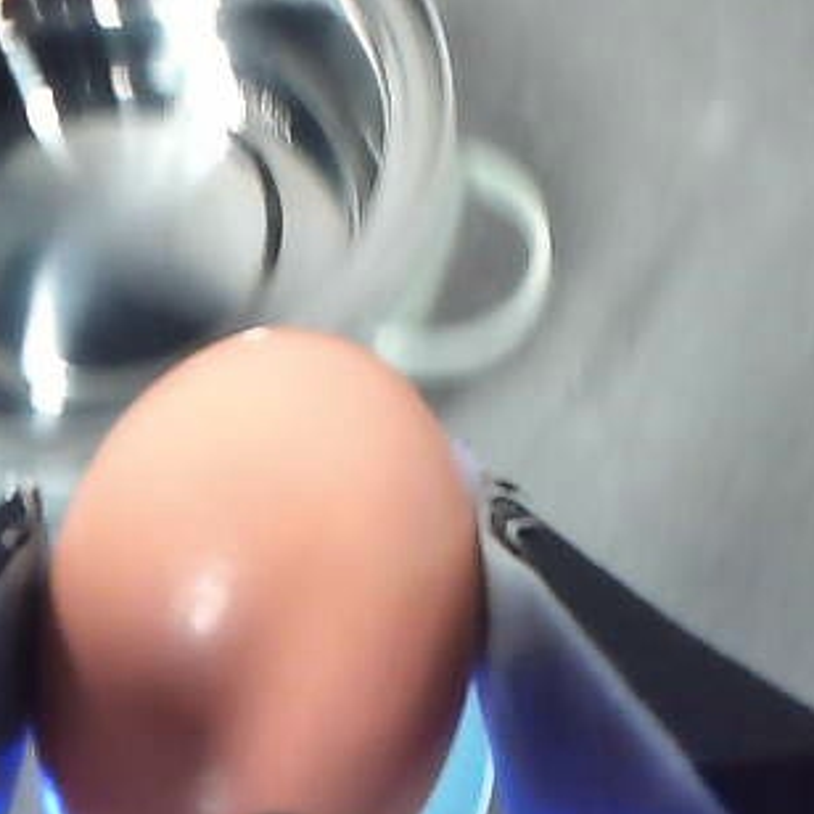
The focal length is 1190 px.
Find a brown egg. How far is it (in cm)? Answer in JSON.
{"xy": [265, 614], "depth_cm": 10.8}
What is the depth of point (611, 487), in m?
0.440
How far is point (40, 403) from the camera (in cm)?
42.9
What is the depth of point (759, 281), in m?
0.469
